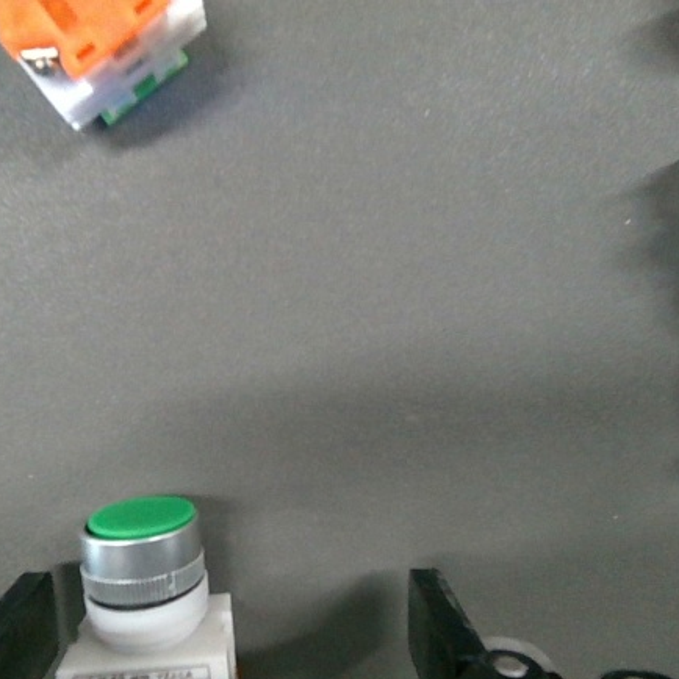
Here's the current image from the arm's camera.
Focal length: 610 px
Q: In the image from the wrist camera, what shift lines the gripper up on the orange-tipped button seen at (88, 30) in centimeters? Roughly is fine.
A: Left: 2 centimeters / up: 13 centimeters
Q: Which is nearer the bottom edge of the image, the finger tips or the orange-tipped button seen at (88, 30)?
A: The finger tips
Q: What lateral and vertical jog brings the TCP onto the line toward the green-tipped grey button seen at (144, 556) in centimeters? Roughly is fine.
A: Left: 2 centimeters / up: 3 centimeters
